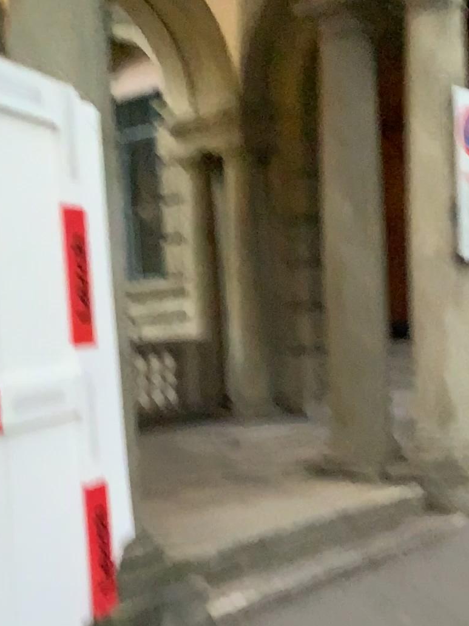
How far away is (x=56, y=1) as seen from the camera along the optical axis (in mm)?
3917

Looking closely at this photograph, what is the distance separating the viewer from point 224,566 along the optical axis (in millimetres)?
4525

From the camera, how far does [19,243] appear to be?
3.13 meters

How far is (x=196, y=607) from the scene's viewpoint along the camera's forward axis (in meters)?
3.97

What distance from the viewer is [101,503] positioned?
3482mm

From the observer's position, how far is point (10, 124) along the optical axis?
10.2 ft

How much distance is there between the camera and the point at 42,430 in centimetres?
320
